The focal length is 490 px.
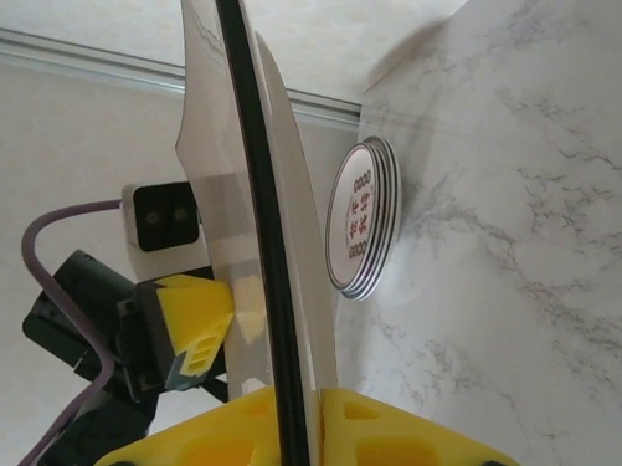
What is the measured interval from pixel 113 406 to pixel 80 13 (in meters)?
0.480

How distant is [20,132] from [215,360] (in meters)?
0.605

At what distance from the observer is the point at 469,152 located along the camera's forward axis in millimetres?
428

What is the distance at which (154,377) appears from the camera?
0.281m

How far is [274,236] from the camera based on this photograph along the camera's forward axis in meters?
0.071

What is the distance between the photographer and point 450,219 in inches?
17.55

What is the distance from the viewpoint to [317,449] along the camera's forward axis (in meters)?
0.068

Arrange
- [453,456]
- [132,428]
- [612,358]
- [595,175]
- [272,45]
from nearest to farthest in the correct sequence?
[453,456] → [612,358] → [595,175] → [132,428] → [272,45]

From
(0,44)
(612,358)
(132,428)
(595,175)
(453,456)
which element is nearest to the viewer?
(453,456)

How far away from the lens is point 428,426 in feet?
0.244

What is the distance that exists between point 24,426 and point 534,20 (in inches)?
30.59

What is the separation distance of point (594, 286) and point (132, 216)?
0.898 feet

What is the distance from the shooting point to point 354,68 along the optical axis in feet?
2.163

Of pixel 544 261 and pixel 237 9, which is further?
pixel 544 261

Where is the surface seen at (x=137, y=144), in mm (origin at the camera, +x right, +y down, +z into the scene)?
(-265, -134, 736)

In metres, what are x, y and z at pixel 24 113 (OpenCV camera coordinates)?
(-0.417, -0.173, 0.695)

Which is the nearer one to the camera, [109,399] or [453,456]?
[453,456]

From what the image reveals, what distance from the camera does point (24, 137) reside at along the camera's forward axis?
694 mm

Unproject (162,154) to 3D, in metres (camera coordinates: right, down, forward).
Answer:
(-0.229, -0.120, 0.745)

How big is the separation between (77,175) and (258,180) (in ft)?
2.383

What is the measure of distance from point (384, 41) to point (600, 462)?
472 mm

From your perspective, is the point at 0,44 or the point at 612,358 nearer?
the point at 612,358

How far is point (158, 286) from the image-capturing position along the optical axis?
0.250 metres
